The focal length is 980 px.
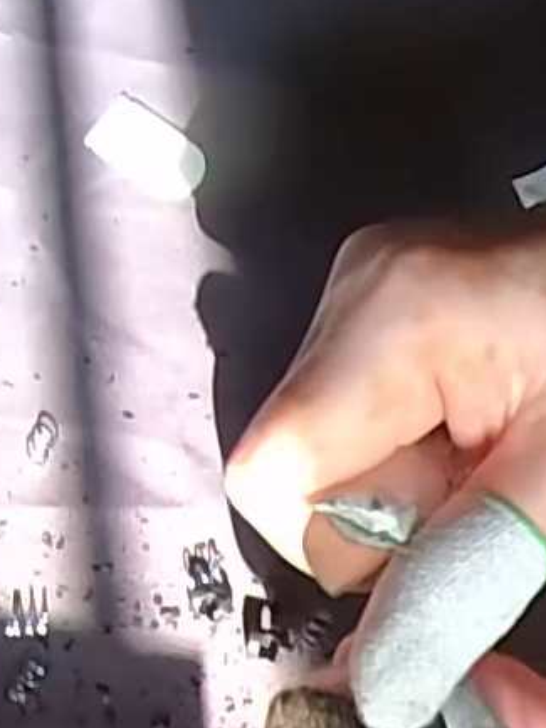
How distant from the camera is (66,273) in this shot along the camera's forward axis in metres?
0.347

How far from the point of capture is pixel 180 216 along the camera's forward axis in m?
0.357

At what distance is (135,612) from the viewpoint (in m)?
0.282

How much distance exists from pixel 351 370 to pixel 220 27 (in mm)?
283

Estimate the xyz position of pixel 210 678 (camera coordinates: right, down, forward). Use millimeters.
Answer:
(-18, 89, 272)

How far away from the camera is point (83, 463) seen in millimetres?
308

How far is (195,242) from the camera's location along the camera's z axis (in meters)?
0.353

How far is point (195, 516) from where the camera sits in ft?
0.974

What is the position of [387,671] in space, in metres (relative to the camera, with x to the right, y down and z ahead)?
(0.018, 0.048, 0.149)

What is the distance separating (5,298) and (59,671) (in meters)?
0.134

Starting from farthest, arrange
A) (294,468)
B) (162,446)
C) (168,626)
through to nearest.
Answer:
1. (162,446)
2. (168,626)
3. (294,468)

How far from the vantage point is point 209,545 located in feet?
0.959

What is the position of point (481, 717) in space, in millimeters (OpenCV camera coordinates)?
(36, 62, 169)

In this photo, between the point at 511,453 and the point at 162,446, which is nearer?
the point at 511,453

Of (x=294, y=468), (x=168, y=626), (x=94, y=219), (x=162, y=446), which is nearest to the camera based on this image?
(x=294, y=468)

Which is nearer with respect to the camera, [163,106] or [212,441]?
[212,441]

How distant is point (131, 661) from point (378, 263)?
6.06 inches

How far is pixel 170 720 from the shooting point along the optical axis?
0.263 m

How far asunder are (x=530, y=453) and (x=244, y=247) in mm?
205

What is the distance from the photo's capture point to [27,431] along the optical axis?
0.314m

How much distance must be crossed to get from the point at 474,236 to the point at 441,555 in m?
0.058

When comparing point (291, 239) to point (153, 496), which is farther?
point (291, 239)
